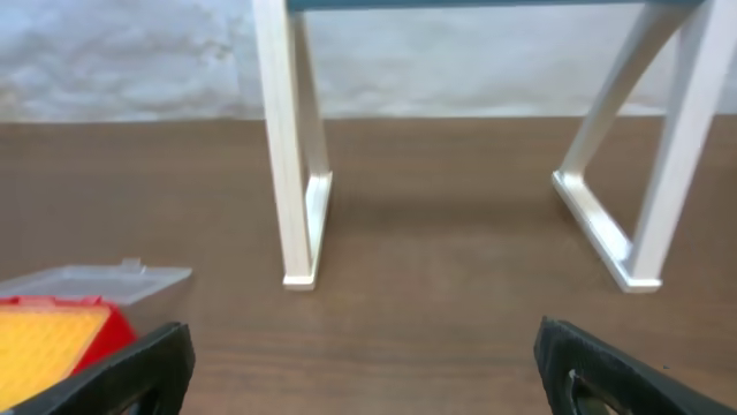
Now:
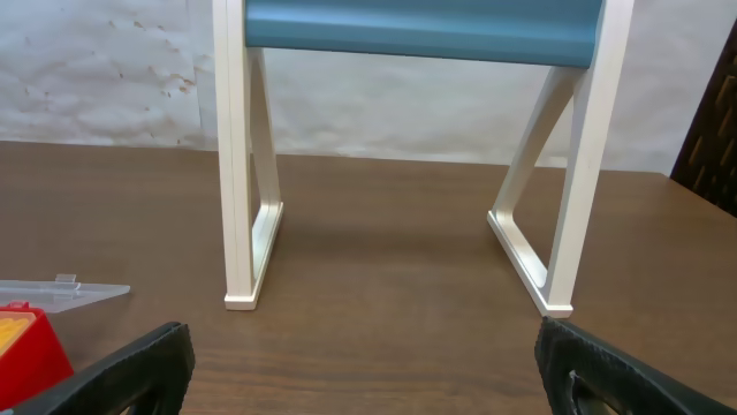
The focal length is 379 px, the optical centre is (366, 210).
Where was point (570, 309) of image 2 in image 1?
[658, 284]
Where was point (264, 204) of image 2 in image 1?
[313, 176]
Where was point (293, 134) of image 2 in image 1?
[336, 96]
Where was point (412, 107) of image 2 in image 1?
[464, 58]
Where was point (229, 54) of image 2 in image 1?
[271, 22]
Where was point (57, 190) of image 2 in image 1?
[111, 171]
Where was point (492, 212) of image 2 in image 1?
[558, 173]
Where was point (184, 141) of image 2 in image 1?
[226, 110]
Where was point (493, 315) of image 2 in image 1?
[567, 291]
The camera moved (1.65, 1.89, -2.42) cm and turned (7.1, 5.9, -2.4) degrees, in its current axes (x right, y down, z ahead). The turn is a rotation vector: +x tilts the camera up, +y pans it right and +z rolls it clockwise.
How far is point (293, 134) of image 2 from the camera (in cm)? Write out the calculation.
In image 1: (336, 96)
Lens distortion: small
With the camera's turn undone = (336, 96) rotated by (-7.1, -5.9, 2.4) degrees = (301, 143)
Disparity in y = 143 - 134 = 9 px, too small to triangulate
Depth by eye ≈ 61.4 cm
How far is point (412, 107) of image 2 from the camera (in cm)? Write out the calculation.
In image 1: (464, 58)
Lens distortion: small
With the camera's turn undone = (464, 58) rotated by (-7.1, -5.9, 2.4) degrees = (425, 116)
Disparity in x = 425 - 412 = 13 px
Pixels from centre = 425 - 366 = 59 px
Depth = (focal length · move right - pixels from centre · move ahead) / disparity = (379 · 1.65 - 59 · (-2.42)) / 13 = (625.35 - (-142.78)) / 13 = 768.13 / 13 = 59.1 cm
